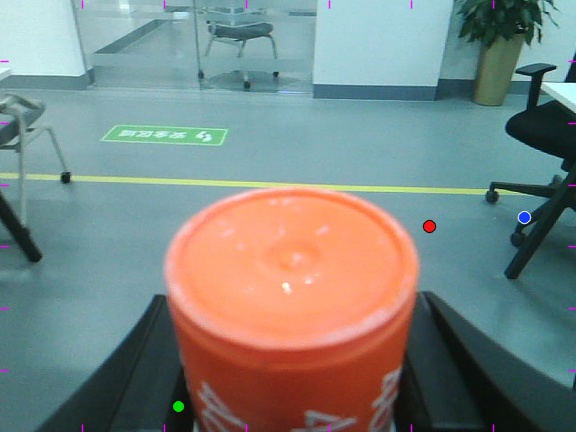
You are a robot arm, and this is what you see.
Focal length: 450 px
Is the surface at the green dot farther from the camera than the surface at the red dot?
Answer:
No
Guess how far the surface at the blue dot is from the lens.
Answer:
2.05 m
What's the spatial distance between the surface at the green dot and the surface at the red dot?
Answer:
2.04 m
